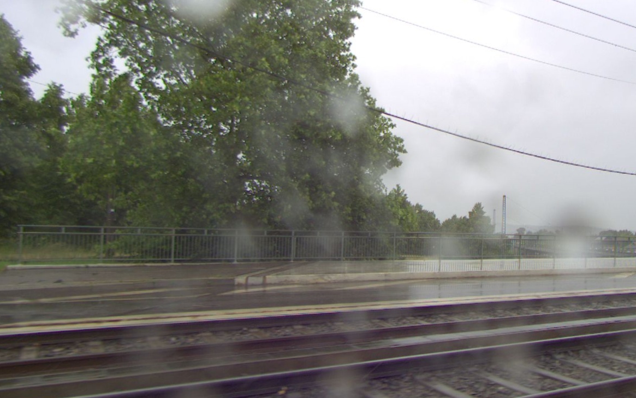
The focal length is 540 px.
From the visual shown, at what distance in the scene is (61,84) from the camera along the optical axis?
31019 mm

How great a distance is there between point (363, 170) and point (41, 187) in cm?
2232

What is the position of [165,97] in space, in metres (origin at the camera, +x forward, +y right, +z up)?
(19.59, -5.29, 3.37)

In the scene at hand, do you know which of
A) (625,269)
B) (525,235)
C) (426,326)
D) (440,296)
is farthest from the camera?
(525,235)

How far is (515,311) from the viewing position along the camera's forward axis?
29.9 feet

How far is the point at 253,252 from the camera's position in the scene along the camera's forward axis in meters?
21.8

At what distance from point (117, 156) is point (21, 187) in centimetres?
1498

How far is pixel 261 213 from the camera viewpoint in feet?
68.5

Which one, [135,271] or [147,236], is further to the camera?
[147,236]

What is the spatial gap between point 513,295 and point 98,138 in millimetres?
13869

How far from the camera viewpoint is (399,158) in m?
25.7

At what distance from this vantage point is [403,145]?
2689 cm

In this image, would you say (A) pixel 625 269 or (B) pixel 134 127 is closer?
(B) pixel 134 127

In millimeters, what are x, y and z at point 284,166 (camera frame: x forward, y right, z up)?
(20504, -1226, 1162)

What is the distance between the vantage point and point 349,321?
8.12 metres

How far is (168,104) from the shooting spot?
18.9m

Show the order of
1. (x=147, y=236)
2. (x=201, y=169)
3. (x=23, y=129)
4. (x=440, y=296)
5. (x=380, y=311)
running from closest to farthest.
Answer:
1. (x=380, y=311)
2. (x=440, y=296)
3. (x=201, y=169)
4. (x=147, y=236)
5. (x=23, y=129)

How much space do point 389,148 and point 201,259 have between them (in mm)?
11187

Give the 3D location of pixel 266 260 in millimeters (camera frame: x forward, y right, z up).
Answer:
(19480, -1826, -2136)

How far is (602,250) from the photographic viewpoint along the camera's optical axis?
97.5ft

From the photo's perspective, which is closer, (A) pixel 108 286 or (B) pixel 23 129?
(A) pixel 108 286

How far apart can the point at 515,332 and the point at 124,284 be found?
1078 centimetres

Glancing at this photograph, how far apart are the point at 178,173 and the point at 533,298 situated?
14.0 m
